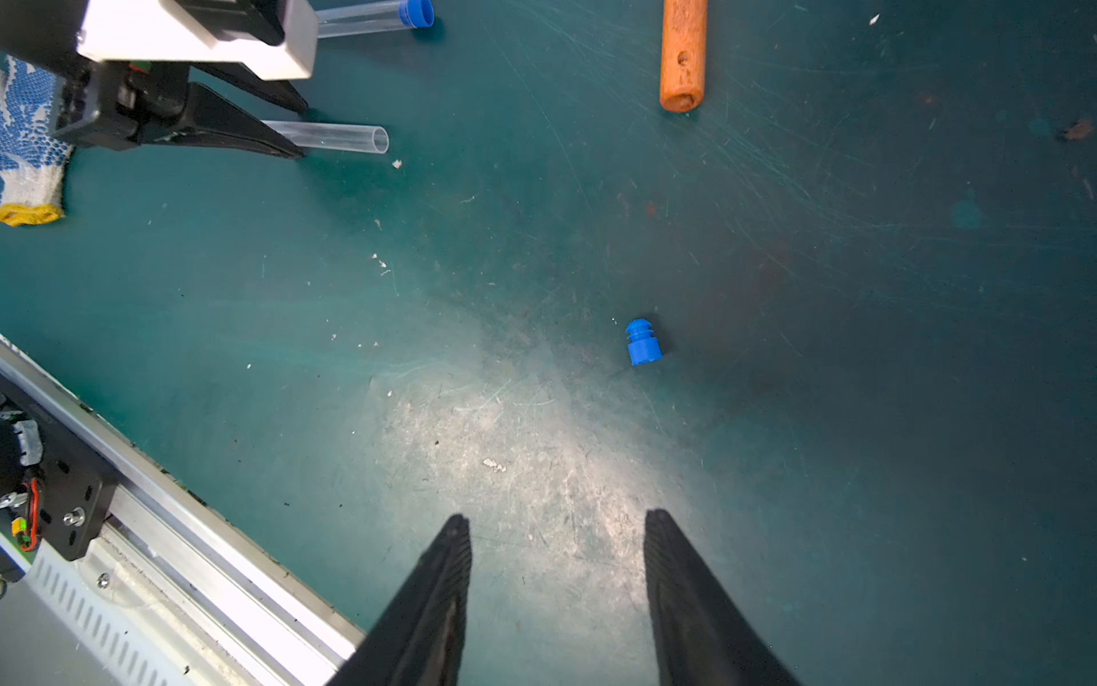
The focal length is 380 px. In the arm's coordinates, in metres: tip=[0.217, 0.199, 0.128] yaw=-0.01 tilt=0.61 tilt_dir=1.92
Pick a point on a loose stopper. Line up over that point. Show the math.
Loose stopper: pixel (643, 343)
Spot straight below the gripper: (603, 445)
Error right in the picture ≈ 0.022 m
Error up in the picture ≈ 0.050 m
Picture right, in the arm's axes = (cos(yaw), sin(yaw)) = (cos(-0.01), sin(-0.01)) = (1.000, -0.010)
Picture up, in the arm's axes = (-sin(yaw), cos(yaw)) = (0.010, 1.000)
Move = error right × picture right + error up × picture up = 0.022 × (1.000, -0.010) + 0.050 × (0.010, 1.000) = (0.022, 0.050) m
Target = tip + move = (0.217, 0.199) + (0.022, 0.050) = (0.239, 0.249) m
Length of the move = √(0.022² + 0.050²) = 0.055 m
Lined up to begin with (within 0.02 m)? 0.055 ≥ 0.02, so no
